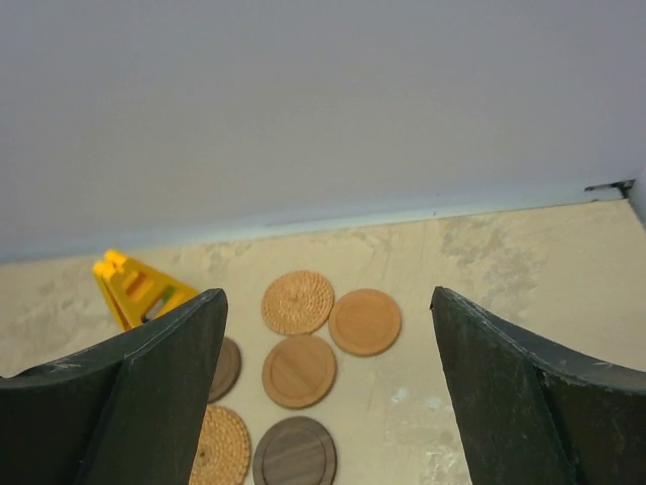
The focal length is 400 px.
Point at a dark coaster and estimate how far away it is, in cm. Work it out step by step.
Position in the image: (295, 452)
Edge pixels: (255, 450), (335, 450)
Size in pixels = 335 - 255 = 80 px
Actual size: about 8.7 cm
Depth = focal length * actual size / size in pixels = 400 * 8.7 / 80 = 43.5 cm
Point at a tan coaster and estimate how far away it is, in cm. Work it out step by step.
Position in the image: (299, 298)
Edge pixels: (261, 303), (332, 303)
Size in pixels = 332 - 261 = 71 px
Actual size: about 9.8 cm
Depth = focal length * actual size / size in pixels = 400 * 9.8 / 71 = 55.2 cm
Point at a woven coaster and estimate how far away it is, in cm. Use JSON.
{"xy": [223, 455], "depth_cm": 43.2}
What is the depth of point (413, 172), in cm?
55.9
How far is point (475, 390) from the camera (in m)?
0.103
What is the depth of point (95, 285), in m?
0.629
